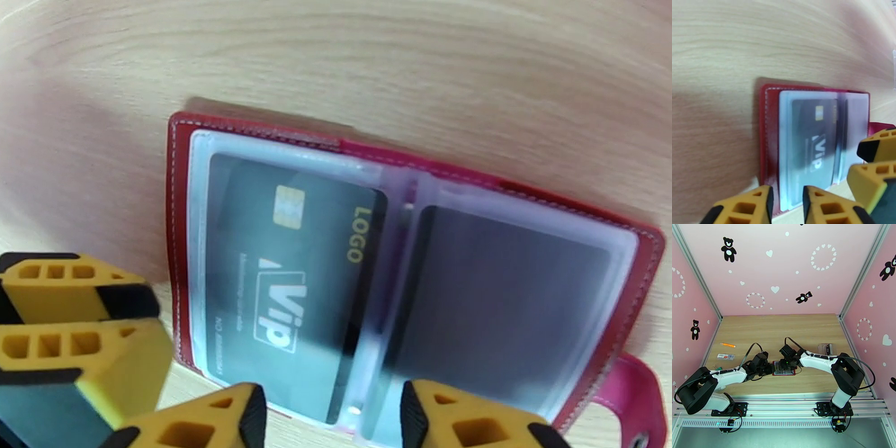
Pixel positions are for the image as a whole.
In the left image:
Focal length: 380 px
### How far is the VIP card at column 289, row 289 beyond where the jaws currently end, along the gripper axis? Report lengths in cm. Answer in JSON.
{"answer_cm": 2.8}

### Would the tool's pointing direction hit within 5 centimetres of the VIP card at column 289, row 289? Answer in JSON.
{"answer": true}

